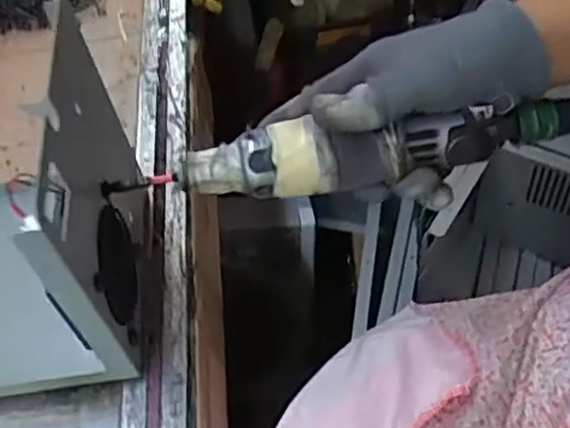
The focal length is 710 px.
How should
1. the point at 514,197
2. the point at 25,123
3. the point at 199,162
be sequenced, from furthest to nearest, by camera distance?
the point at 514,197
the point at 25,123
the point at 199,162

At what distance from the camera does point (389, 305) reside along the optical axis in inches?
31.94

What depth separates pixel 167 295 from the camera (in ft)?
1.496

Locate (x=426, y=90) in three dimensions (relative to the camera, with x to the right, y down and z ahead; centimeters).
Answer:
(7.4, -6.5, 36.9)

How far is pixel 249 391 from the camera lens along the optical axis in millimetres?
1037

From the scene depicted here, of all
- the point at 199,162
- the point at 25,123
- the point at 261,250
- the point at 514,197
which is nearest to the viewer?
the point at 199,162

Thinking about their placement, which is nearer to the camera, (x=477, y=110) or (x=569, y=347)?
(x=477, y=110)

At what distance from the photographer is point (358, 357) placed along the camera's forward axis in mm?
523

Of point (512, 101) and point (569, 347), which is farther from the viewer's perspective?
point (569, 347)

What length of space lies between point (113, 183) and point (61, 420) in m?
0.145

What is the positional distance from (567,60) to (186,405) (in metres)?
0.291

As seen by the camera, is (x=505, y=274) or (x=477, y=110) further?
(x=505, y=274)

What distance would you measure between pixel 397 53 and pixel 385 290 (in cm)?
46.3

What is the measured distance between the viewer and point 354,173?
388 millimetres

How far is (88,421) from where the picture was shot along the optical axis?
414mm

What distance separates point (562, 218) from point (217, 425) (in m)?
0.436

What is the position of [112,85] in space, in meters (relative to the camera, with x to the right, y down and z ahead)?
(-0.139, -0.104, 0.574)

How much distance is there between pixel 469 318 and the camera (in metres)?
0.544

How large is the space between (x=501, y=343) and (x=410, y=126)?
0.192 m

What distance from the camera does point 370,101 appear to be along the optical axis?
0.365m

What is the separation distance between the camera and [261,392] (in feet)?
3.425

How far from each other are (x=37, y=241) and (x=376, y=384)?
0.283 metres

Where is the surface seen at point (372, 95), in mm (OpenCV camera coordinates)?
(45, -61, 365)
